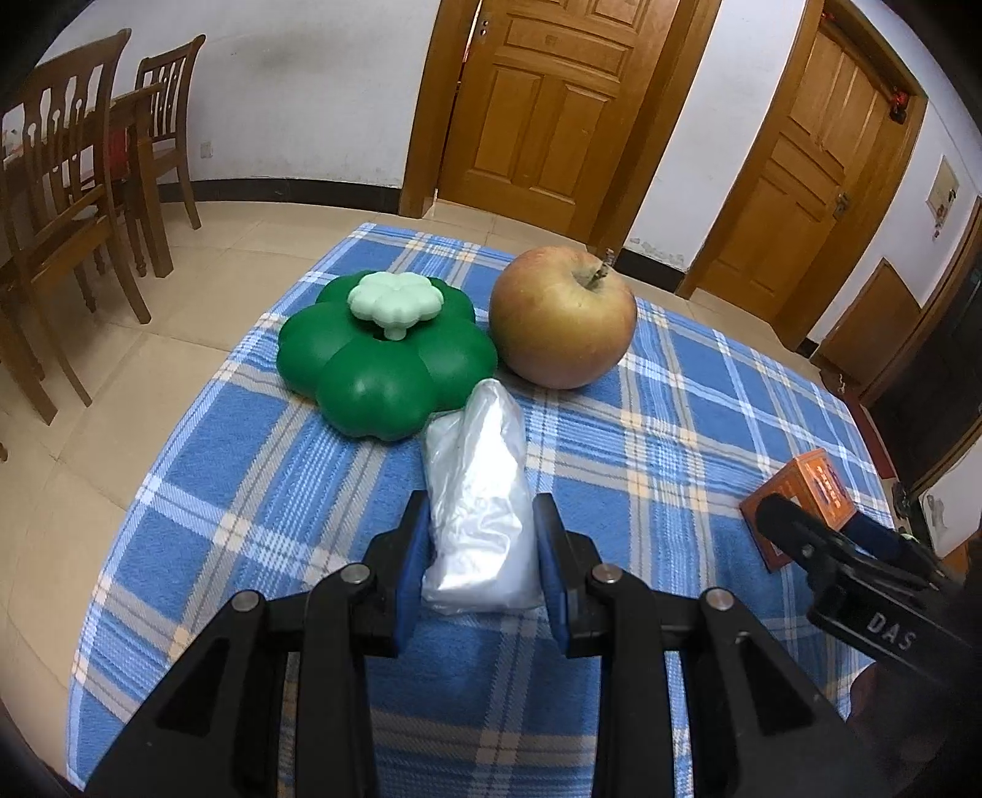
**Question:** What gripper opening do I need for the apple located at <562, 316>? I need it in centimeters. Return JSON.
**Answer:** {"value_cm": 6.3}

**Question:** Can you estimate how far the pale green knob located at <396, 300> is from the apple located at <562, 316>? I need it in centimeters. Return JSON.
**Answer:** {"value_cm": 6.5}

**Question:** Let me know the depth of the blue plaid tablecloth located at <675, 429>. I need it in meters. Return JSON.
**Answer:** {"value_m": 0.185}

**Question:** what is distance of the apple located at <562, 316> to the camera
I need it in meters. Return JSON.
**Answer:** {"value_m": 0.144}

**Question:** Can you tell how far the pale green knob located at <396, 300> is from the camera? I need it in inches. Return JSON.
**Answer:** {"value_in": 5.4}

